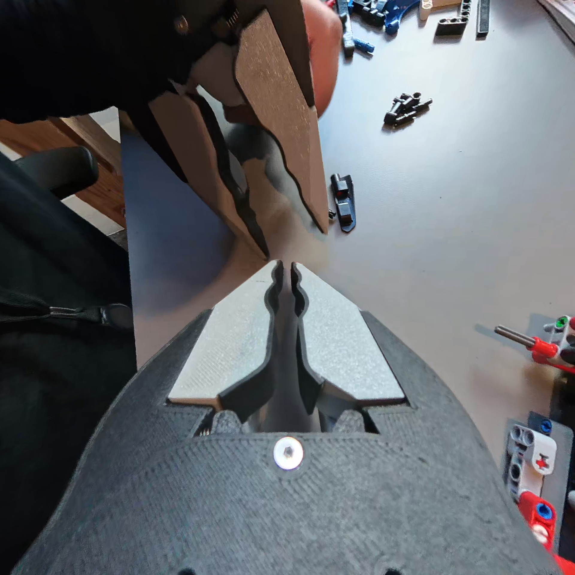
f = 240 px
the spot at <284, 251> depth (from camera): 17.3 cm
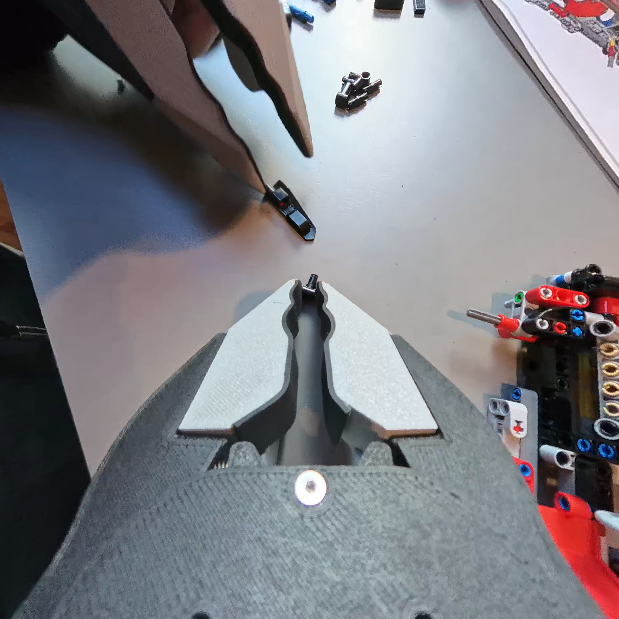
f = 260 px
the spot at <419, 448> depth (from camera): 6.0 cm
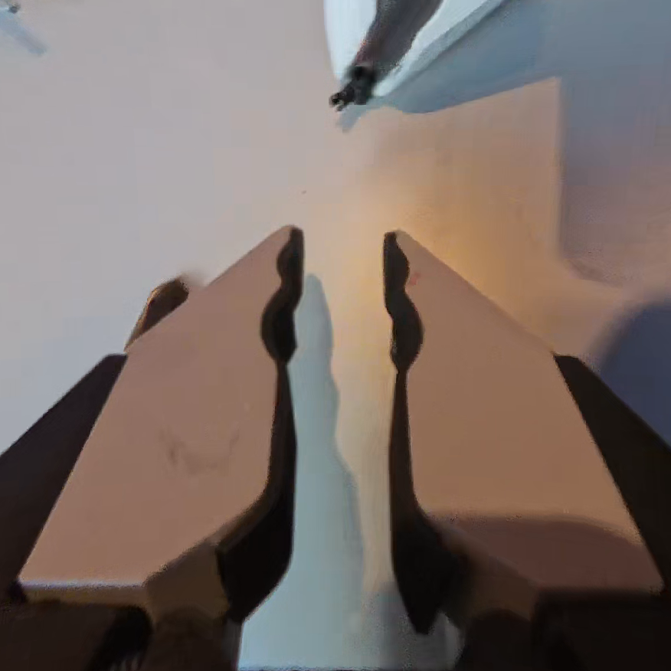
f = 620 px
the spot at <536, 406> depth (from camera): 8.6 cm
